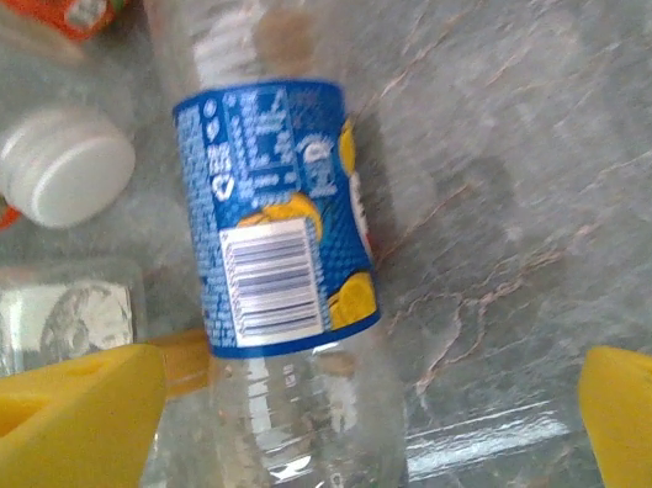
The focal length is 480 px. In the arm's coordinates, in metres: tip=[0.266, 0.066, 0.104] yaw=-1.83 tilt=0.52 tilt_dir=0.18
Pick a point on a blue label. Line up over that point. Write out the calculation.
Blue label: at (279, 217)
Where the gripper would land: (429, 283)
Offset right in the picture ≈ -0.034 m
Offset up in the picture ≈ 0.027 m
Picture right, in the arm's axes = (cos(yaw), sin(yaw)) = (cos(-1.83), sin(-1.83)) = (-0.256, -0.967)
Picture up, in the arm's axes = (-sin(yaw), cos(yaw)) = (0.967, -0.256)
Move = offset right × picture right + offset up × picture up = -0.034 × (-0.256, -0.967) + 0.027 × (0.967, -0.256) = (0.035, 0.026) m
Goal = tip + move = (0.266, 0.066) + (0.035, 0.026) = (0.301, 0.092) m
Length of the move = √(0.035² + 0.026²) = 0.044 m
Already lined up (within 0.02 m)? 0.044 ≥ 0.02, so no
